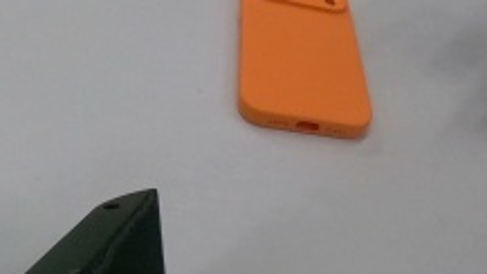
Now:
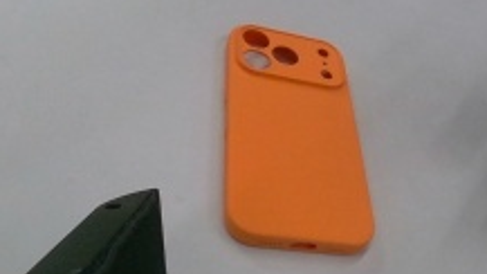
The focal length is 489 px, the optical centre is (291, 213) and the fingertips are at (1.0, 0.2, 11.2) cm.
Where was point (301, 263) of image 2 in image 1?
[306, 141]
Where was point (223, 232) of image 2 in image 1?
[236, 115]
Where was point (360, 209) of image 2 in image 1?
[359, 97]
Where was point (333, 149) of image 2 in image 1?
[335, 55]
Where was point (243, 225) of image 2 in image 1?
[254, 105]
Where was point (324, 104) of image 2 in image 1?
[327, 23]
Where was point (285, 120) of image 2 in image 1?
[293, 33]
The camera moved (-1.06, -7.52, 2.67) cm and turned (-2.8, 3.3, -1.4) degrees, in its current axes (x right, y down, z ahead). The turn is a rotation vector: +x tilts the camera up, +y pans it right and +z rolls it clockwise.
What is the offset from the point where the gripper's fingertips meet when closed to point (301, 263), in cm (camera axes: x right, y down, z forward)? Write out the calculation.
Match in image 1: (306, 141)
Lens distortion: small
Corrected for the turn = (306, 141) rotated by (2.8, -3.3, 1.4) degrees = (280, 116)
Shift in y = 116 - 263 = -147 px
Pixels from centre = 116 - 213 = -97 px
Depth = (focal length * move down - pixels from centre * move ahead) / shift = (489 * (-7.52) - (-97) * 2.67) / (-147) = (-3677.28 - (-258.99)) / (-147) = -3418.29 / (-147) = 23.3 cm
Right of the camera = (x - centre x) * depth / focal length = (301 - 291) * 23.3 / 489 = 0.5 cm
Down from the camera = (y - centre y) * depth / focal length = (263 - 213) * 23.3 / 489 = 2.4 cm
Offset = (right, down, depth) - fingertips = (0.5, 2.4, 23.3) - (1.0, 0.2, 11.2) = (-0.5, 2.2, 12.1) cm
Would closing now pinch that exact spot? no
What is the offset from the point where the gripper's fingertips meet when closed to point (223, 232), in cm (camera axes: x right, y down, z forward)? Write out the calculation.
Match in image 1: (236, 115)
Lens distortion: small
Corrected for the turn = (236, 115) rotated by (2.8, -3.3, 1.4) degrees = (209, 87)
Shift in y = 87 - 232 = -145 px
Pixels from centre = 87 - 213 = -126 px
Depth = (focal length * move down - pixels from centre * move ahead) / shift = (489 * (-7.52) - (-126) * 2.67) / (-145) = (-3677.28 - (-336.42)) / (-145) = -3340.86 / (-145) = 23.0 cm
Right of the camera = (x - centre x) * depth / focal length = (223 - 291) * 23.0 / 489 = -3.2 cm
Down from the camera = (y - centre y) * depth / focal length = (232 - 213) * 23.0 / 489 = 0.9 cm
Offset = (right, down, depth) - fingertips = (-3.2, 0.9, 23.0) - (1.0, 0.2, 11.2) = (-4.2, 0.7, 11.8) cm
Would closing now pinch that exact spot? no
